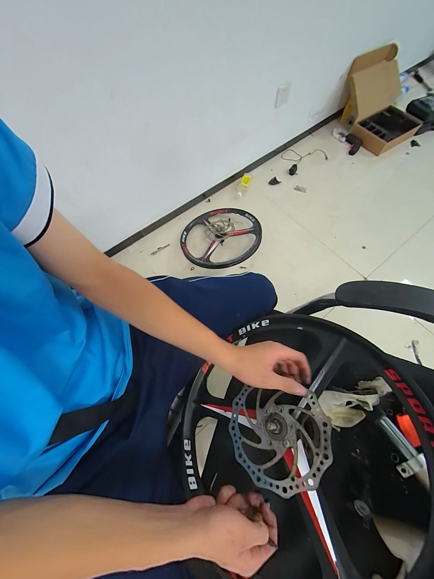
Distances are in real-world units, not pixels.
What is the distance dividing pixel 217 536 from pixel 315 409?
0.646 ft

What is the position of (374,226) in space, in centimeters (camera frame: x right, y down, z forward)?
(85.5, -34.3, 111.5)

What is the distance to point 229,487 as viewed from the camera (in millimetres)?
314

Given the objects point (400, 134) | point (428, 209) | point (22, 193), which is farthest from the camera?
point (400, 134)

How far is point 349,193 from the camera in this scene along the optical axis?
1.209m

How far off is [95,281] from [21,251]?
0.088 metres

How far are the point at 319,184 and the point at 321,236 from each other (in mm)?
373

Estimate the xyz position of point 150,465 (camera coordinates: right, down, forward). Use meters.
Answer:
(-0.122, 0.321, 0.376)

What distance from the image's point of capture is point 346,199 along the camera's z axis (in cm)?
119.9

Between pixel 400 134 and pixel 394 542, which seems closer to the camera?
pixel 394 542

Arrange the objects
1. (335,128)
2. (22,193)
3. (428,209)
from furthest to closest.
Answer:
(335,128)
(428,209)
(22,193)

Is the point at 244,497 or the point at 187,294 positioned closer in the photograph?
the point at 244,497

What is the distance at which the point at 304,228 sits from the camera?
46.37 inches

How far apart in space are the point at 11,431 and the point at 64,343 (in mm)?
106

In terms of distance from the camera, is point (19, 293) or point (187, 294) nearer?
point (19, 293)

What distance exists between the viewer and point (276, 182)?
128.0 centimetres

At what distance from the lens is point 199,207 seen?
1222 mm

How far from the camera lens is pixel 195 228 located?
118.2cm

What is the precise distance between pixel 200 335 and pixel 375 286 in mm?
282

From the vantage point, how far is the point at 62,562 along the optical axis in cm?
21.7

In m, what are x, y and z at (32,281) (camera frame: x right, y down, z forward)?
(-0.200, -0.009, 0.223)

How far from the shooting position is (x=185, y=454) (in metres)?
0.402

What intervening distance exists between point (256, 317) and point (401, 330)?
842 mm
